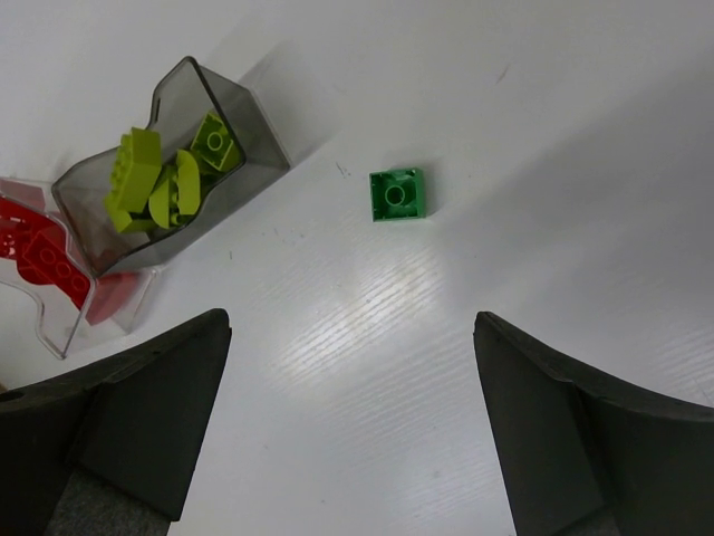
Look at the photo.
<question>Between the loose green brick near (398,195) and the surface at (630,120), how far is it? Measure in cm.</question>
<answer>14.2</answer>
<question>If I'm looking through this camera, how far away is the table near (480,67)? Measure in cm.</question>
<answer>27.4</answer>
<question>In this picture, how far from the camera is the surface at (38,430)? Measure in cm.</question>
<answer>6.4</answer>
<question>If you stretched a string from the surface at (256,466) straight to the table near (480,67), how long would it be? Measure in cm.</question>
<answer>34.8</answer>
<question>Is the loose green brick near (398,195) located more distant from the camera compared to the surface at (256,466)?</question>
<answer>No.</answer>
